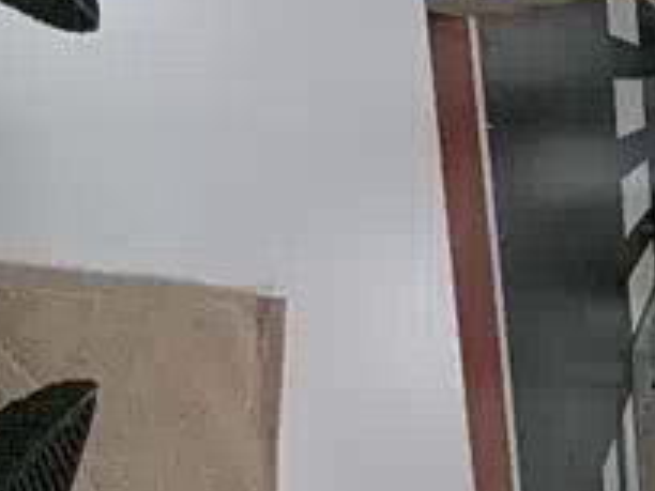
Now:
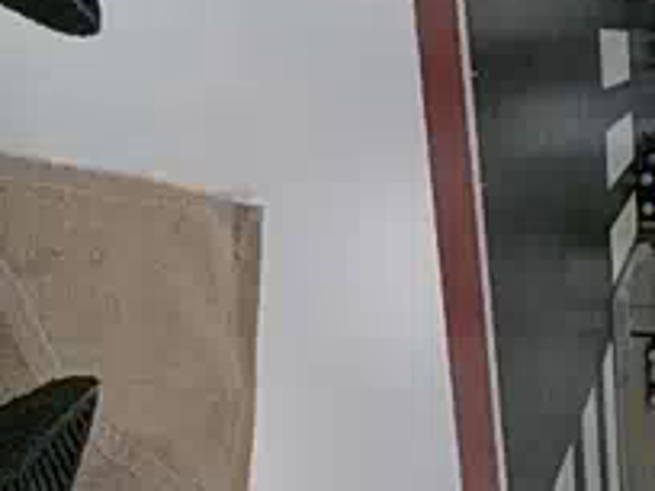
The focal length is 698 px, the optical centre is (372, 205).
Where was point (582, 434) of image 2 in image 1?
[604, 489]
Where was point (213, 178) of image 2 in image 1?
[235, 270]
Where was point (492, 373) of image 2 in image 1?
[510, 428]
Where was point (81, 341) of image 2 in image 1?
[104, 448]
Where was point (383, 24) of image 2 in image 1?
[402, 104]
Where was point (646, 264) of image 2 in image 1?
out of view
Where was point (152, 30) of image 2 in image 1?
[179, 130]
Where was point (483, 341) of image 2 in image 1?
[500, 395]
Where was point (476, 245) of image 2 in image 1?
[492, 297]
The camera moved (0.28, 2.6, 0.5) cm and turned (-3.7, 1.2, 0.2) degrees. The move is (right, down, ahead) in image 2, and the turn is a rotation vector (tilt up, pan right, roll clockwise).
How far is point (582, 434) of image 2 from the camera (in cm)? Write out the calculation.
In image 1: (604, 489)
Lens distortion: small
Without the rotation = (604, 489) rotated by (3.7, -1.2, -0.2) degrees = (584, 435)
Parallax in x = 584 - 582 = 2 px, too small to triangulate
Depth ~ 511.1 cm
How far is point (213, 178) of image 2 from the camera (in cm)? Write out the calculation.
In image 1: (235, 270)
Lens distortion: small
Without the rotation = (235, 270) rotated by (3.7, -1.2, -0.2) degrees = (220, 225)
Parallax in y = 225 - 178 = 47 px
Pixels from centre = 225 - 205 = 20 px
Depth = (focal length * move down - pixels from centre * move ahead) / parallax = (698 * 2.6 - 20 * 0.5) / 47 = (1814.8 - 10) / 47 = 1804.8 / 47 = 38.4 cm
